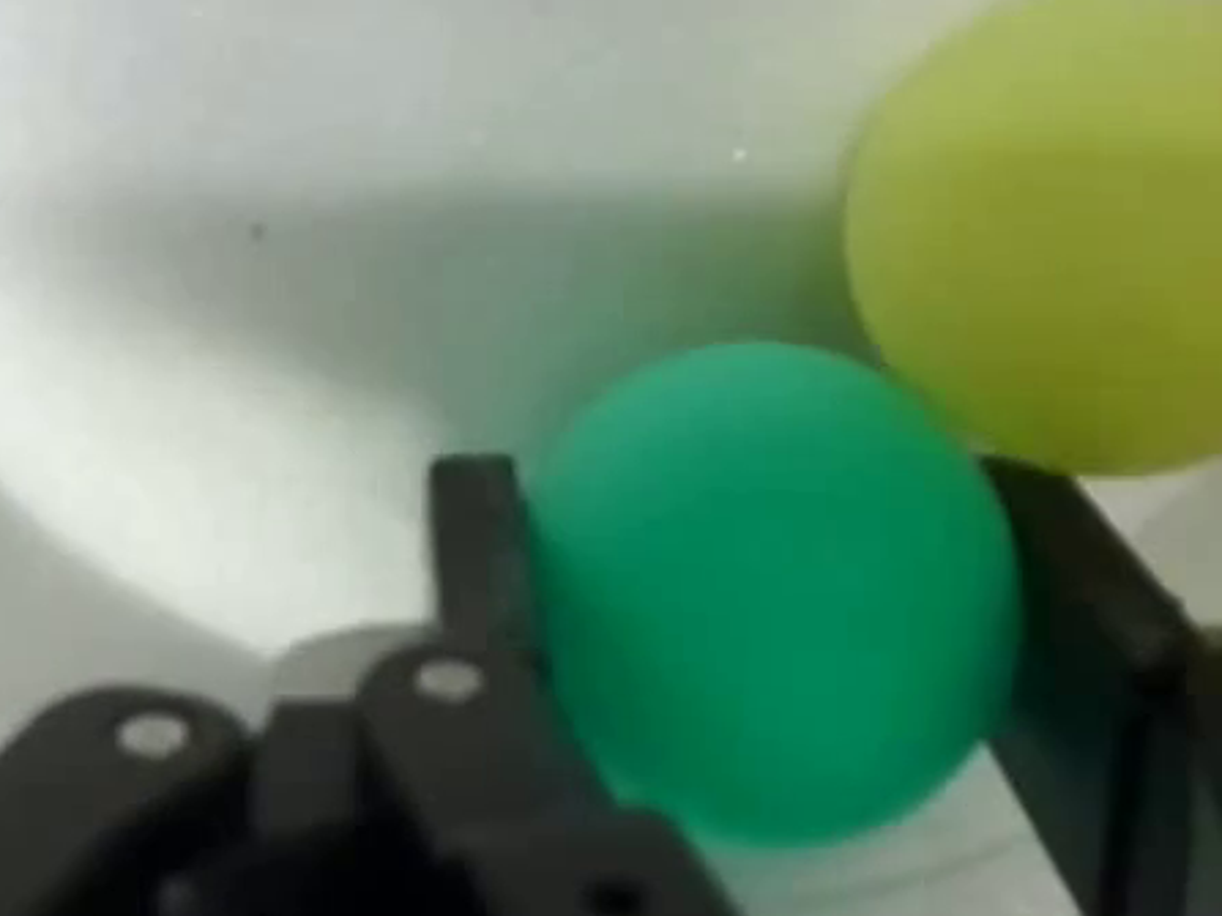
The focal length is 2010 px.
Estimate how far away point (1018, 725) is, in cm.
15.3
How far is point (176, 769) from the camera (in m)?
0.115
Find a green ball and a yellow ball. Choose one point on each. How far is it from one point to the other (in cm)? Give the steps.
Green ball: at (775, 600), depth ~ 14.3 cm
Yellow ball: at (1114, 222), depth ~ 15.1 cm
Difference across the image ~ 3.9 cm
Depth difference = 15.1 - 14.3 = 0.8 cm
Straight-line distance = sqrt(difference across the image**2 + depth difference**2) = sqrt(3.9**2 + 0.8**2) = 4.0 cm
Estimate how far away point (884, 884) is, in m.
0.195
